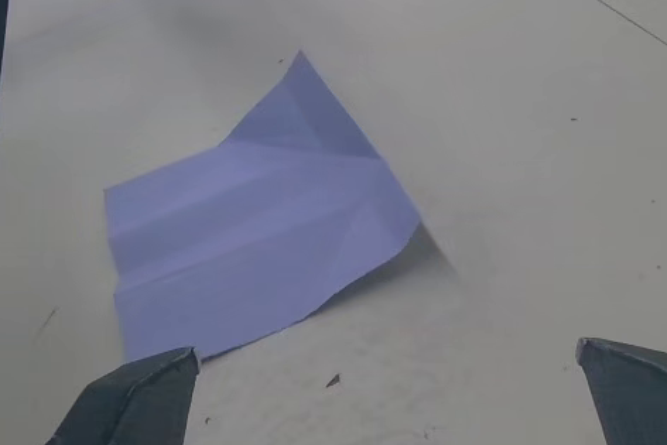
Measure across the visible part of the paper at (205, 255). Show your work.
Physical size ≈ 13.3 cm
Edges: (119, 317), (366, 141)
Size in pixels = √((366 − 119)² + (317 − 141)²) = 303 px
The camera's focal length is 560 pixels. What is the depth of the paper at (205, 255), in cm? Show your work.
Distance = focal length × physical size ÷ size in pixels = 560 × 13.3 ÷ 303 = 24.6 cm
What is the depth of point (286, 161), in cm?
26.2
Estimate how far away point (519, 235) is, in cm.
20.8
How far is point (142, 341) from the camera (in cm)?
22.1
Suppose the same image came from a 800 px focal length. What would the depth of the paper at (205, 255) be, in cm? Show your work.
Distance = focal length × physical size ÷ size in pixels = 800 × 13.3 ÷ 303 = 35.1 cm
